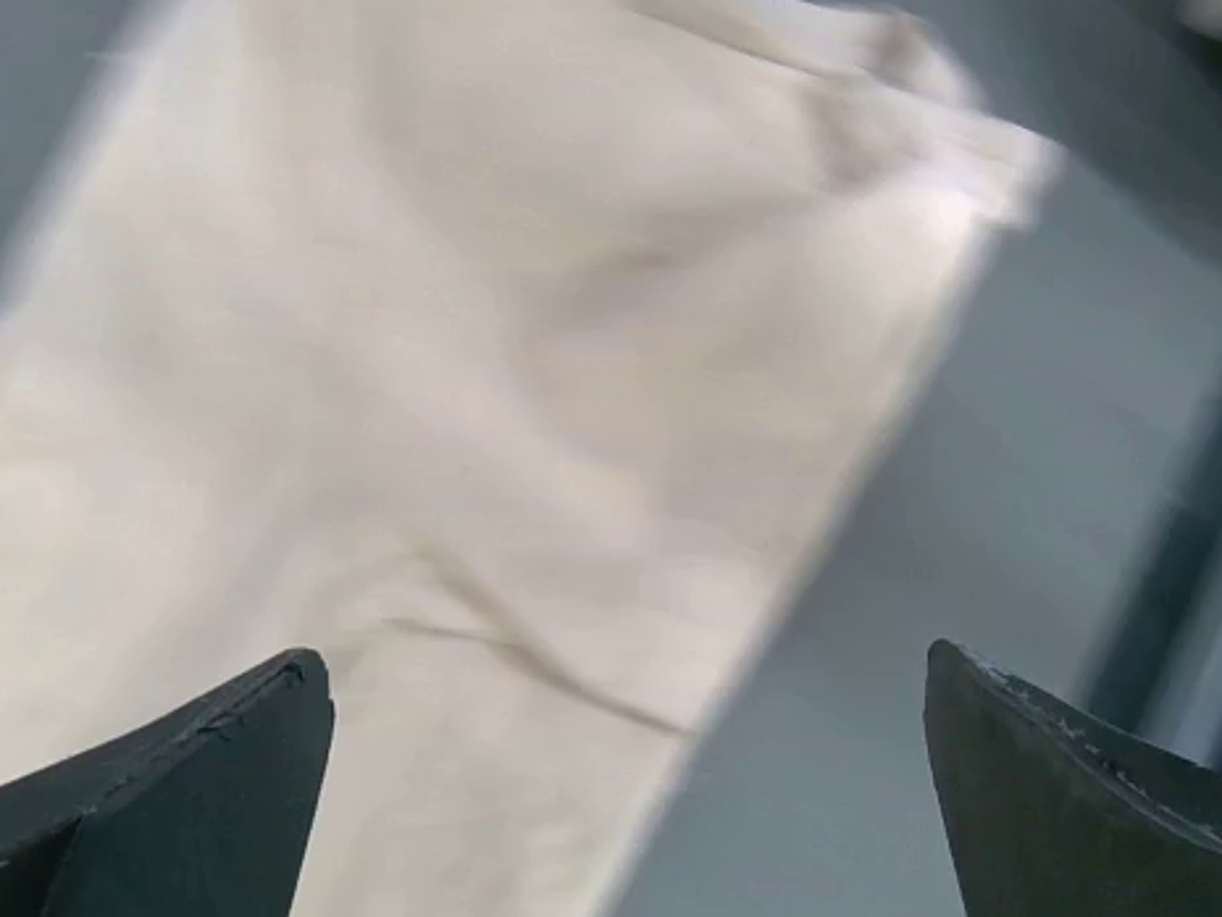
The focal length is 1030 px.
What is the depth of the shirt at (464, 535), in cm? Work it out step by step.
Real size ~ 21.3 cm
Endpoints: (9, 261), (727, 694)
Apparent size = sqrt((727 - 9)**2 + (694 - 261)**2) = 838 px
Depth = focal length * real size / apparent size = 1030 * 21.3 / 838 = 26.2 cm
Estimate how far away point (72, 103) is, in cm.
26.4
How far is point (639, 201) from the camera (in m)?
0.291
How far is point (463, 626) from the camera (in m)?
0.262
